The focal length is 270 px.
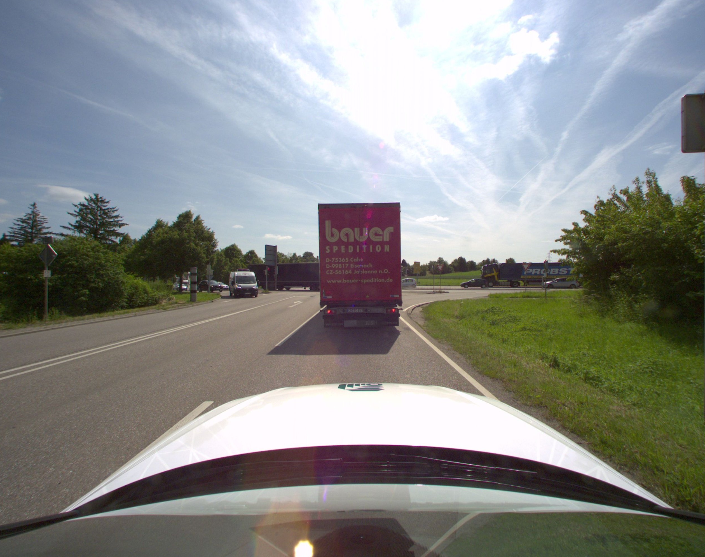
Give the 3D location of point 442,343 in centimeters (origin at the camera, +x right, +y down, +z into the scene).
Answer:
(220, 156, 659)

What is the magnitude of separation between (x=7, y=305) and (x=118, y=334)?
11.2m

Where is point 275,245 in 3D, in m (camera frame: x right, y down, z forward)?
(-10.96, -4.62, 38.79)

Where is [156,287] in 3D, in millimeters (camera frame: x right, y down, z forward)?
(-15620, 670, 21844)

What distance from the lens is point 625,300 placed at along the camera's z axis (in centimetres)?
897

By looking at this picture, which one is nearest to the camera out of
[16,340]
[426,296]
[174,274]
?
[16,340]

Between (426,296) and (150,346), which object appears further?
(426,296)

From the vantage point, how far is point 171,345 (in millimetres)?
6605

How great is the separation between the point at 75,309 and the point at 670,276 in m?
25.3

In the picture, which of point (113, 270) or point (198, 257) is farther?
point (198, 257)

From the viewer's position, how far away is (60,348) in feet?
21.7

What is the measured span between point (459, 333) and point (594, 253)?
30.0 feet

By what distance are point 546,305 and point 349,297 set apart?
13.2 meters

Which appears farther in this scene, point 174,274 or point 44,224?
point 44,224

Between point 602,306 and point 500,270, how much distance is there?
37857mm

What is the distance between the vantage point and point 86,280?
607 inches

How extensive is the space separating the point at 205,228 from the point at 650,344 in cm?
3777

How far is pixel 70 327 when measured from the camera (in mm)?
9470

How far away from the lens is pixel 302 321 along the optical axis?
10312mm

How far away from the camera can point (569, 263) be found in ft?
42.8

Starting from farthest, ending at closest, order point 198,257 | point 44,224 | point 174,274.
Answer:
point 44,224
point 174,274
point 198,257

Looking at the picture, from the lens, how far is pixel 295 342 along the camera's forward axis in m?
6.90

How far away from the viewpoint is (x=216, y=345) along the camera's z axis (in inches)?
259
